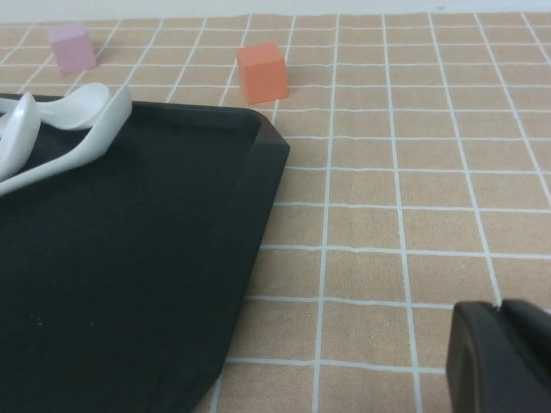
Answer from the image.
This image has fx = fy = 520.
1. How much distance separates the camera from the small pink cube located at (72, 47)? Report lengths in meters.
About 0.490 m from the camera.
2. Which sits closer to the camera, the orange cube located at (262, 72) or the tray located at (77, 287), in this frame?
The tray is in front.
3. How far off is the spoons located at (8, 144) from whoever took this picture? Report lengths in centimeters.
That's 38.0 cm.
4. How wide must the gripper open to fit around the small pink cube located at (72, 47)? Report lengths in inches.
Probably around 1.4 in.
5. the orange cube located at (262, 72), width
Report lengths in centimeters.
Approximately 4.1 cm.
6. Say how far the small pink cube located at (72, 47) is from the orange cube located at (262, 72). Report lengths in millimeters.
They're about 194 mm apart.
